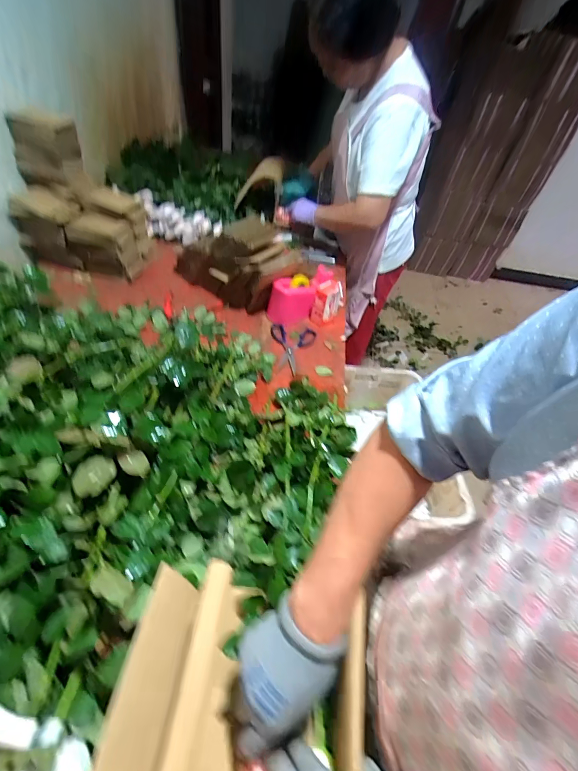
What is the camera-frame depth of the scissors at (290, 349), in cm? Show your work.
Edges: (294, 327), (294, 377)
True size across the view ≈ 12.8 cm
Size in the image = 377 - 327 = 50 px
Focal length ≈ 360 px
Distance from the camera = focal length × true size / size in the image = 360 × 12.8 / 50 = 92.2 cm
